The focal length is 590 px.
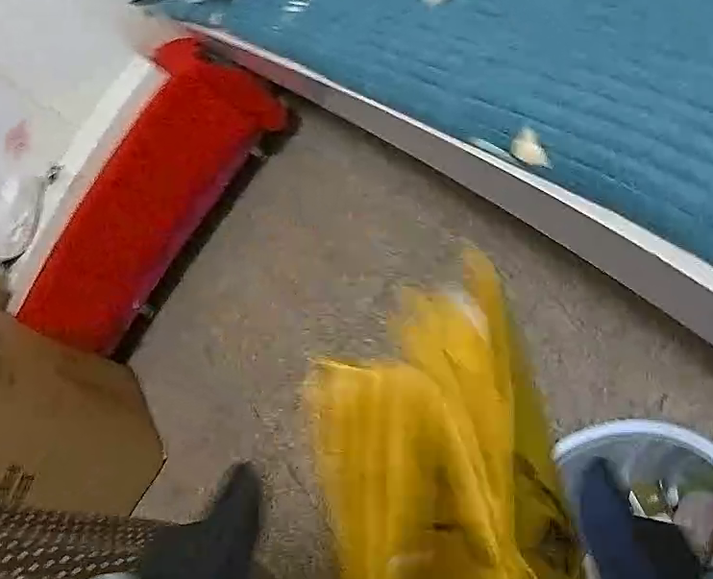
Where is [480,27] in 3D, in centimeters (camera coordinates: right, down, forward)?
(11.1, -24.7, 50.8)

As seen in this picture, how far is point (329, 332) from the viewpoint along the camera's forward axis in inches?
43.11

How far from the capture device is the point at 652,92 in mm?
356

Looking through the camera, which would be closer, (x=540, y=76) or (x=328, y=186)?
(x=540, y=76)

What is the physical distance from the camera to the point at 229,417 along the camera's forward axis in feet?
3.86

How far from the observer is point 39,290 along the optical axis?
1.29 metres

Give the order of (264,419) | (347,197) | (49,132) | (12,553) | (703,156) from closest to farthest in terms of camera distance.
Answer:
(12,553)
(703,156)
(264,419)
(347,197)
(49,132)

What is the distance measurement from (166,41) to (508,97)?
135.4 centimetres

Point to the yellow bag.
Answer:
(456, 496)

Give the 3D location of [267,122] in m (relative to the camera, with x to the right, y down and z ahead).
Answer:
(-0.223, -0.410, 1.407)

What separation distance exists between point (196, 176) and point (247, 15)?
550 millimetres

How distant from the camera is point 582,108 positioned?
0.39m

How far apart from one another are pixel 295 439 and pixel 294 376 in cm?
12.4

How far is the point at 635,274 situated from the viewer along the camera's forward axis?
1.385 feet

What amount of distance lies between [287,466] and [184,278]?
679 millimetres

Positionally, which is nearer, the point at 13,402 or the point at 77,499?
the point at 13,402

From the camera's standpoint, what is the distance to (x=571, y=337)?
2.580 ft

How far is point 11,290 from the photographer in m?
1.31
